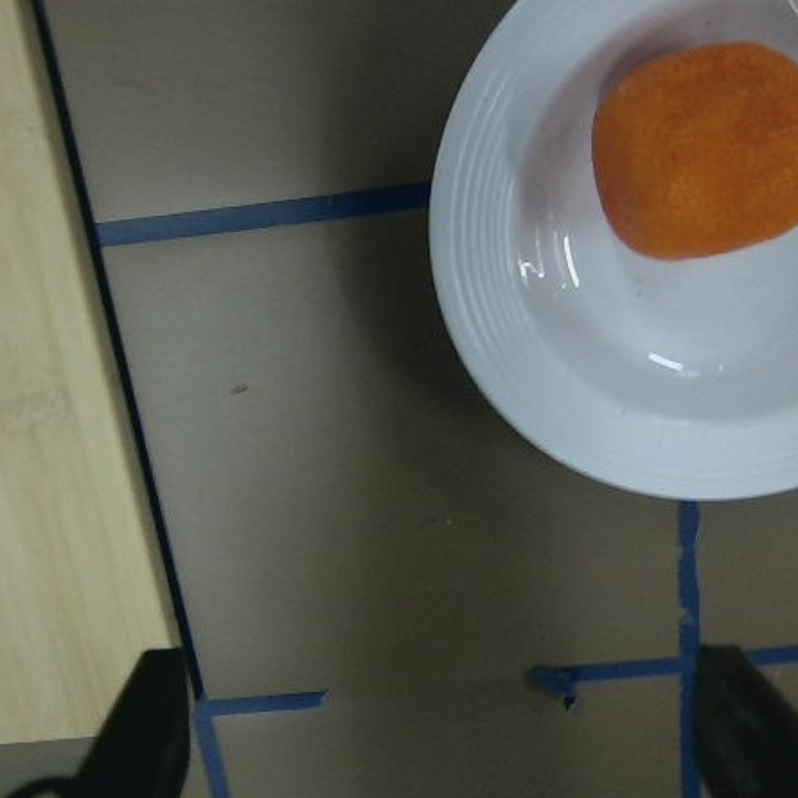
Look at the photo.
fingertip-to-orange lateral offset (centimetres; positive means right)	+9.2
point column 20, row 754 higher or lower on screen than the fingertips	lower
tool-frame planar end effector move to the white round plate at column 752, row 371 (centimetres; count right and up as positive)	(+14.2, +3.7)
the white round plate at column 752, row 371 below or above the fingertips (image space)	above
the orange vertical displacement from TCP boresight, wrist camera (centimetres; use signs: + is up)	+11.4
